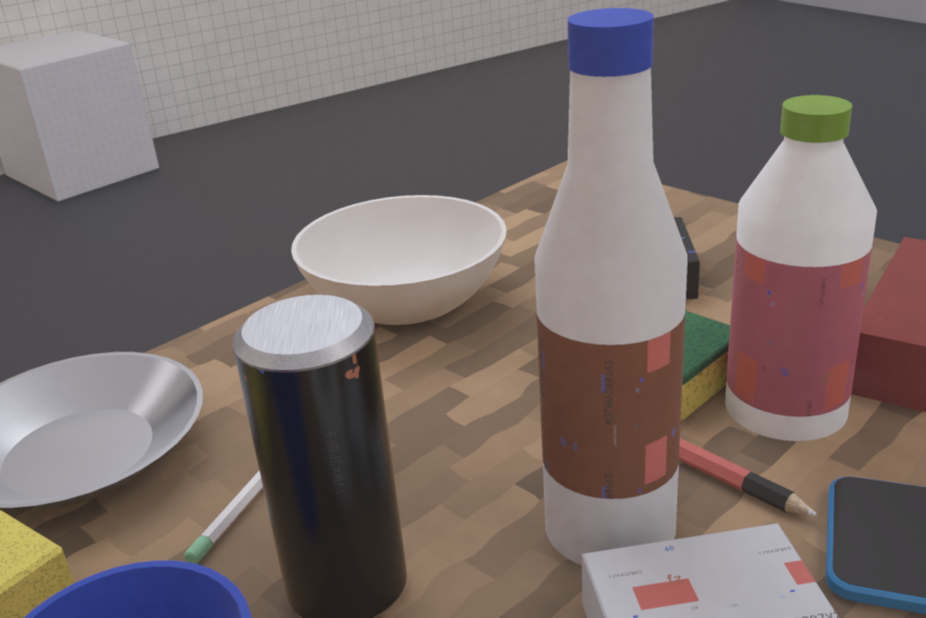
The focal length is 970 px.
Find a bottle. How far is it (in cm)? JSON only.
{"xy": [800, 279], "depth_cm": 45.3}
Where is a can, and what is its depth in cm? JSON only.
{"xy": [324, 454], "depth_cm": 36.0}
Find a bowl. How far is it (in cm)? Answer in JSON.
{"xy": [401, 255], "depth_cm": 69.6}
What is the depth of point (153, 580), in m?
0.337
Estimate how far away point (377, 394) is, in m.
0.371
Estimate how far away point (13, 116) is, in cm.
263.7
